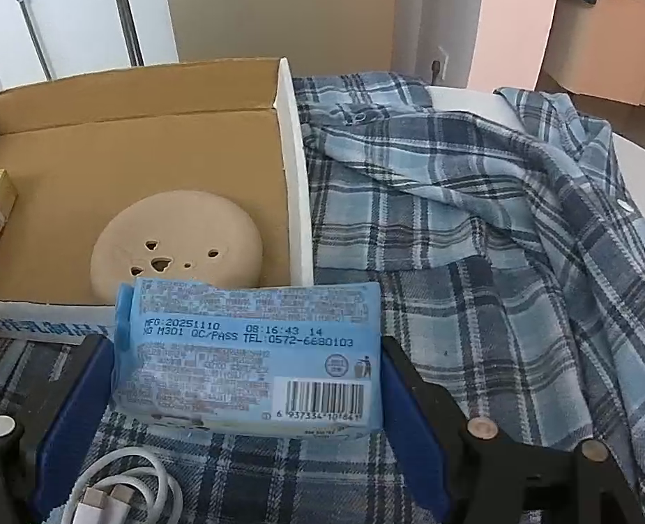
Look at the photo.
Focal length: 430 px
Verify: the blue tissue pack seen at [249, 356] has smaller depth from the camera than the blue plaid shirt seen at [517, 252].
yep
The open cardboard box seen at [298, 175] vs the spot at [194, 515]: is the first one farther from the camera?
yep
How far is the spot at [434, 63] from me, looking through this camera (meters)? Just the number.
1.269
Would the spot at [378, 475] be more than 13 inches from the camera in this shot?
nope
